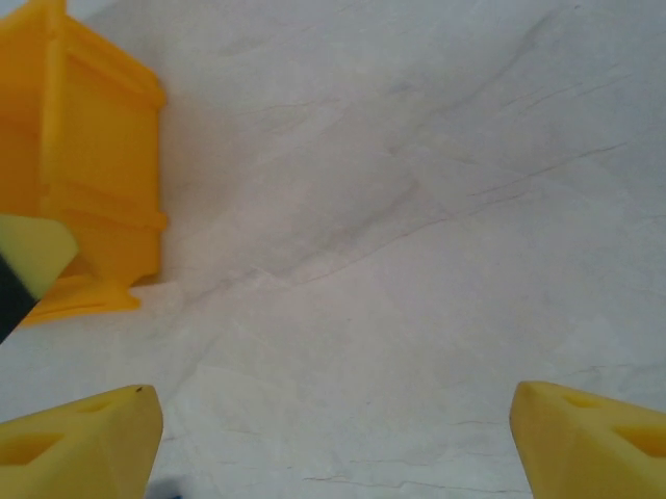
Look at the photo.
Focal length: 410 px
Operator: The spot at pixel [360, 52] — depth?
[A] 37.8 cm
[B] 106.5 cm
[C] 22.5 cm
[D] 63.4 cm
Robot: [C] 22.5 cm
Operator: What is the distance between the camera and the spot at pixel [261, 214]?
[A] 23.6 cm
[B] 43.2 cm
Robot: [A] 23.6 cm
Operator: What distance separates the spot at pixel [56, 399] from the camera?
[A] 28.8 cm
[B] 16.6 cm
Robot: [A] 28.8 cm
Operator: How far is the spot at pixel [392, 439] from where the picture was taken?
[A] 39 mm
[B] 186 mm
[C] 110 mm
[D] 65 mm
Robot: [B] 186 mm
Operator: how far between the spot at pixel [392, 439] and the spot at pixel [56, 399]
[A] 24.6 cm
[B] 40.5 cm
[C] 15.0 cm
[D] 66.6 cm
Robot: [A] 24.6 cm
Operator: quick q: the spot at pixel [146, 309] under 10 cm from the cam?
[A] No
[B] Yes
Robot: [A] No
